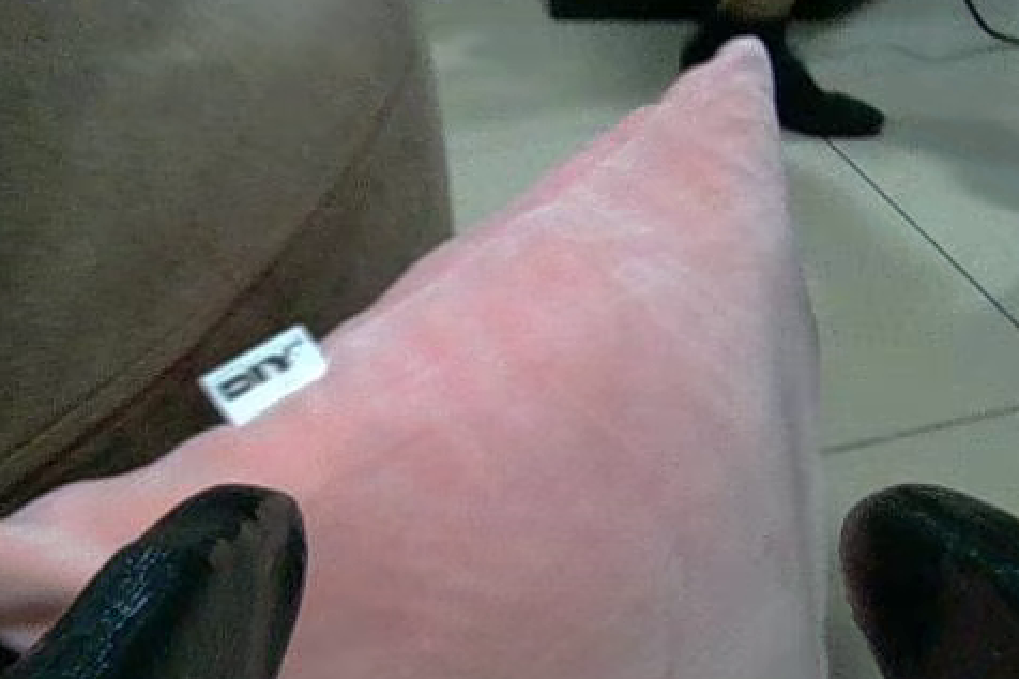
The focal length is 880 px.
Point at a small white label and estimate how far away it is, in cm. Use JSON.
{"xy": [266, 371], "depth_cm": 22.9}
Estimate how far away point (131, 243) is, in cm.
25.1
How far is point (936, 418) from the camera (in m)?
0.667
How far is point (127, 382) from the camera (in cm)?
25.2
